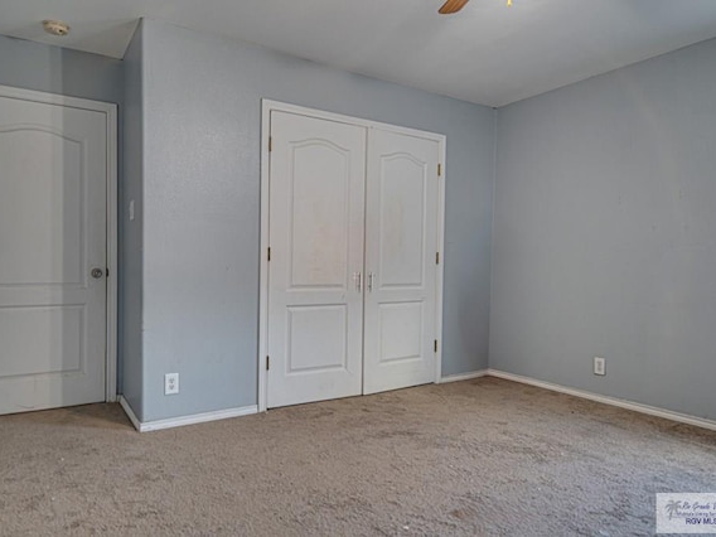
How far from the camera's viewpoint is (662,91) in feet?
10.9

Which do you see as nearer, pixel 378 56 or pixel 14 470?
pixel 14 470

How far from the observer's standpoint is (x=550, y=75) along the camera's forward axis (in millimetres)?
3670

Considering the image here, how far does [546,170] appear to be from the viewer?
401 cm

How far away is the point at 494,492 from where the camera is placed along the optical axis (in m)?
2.19

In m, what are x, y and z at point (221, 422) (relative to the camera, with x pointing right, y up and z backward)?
(-0.84, -0.95, -3.02)

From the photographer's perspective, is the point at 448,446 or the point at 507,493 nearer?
the point at 507,493

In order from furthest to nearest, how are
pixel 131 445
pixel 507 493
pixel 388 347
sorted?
pixel 388 347 → pixel 131 445 → pixel 507 493

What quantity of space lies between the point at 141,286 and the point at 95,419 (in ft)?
3.04

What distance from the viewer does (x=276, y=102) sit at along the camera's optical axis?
3283 mm

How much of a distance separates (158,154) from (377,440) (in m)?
2.08

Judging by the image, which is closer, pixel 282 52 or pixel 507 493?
pixel 507 493

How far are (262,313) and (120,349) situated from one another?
1074mm

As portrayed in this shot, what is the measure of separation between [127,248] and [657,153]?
3.56 metres

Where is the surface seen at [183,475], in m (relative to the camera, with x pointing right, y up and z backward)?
(-0.81, -0.96, -2.28)

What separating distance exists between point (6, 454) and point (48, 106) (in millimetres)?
2118

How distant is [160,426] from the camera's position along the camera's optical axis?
2.89m

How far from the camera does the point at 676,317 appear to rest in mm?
3242

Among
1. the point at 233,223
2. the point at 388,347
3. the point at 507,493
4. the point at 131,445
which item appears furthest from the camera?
the point at 388,347

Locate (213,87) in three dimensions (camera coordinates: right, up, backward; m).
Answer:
(-0.89, 1.12, -3.05)

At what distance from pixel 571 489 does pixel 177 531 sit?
5.49ft

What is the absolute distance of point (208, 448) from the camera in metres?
2.62

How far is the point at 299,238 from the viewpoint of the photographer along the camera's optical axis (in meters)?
3.41
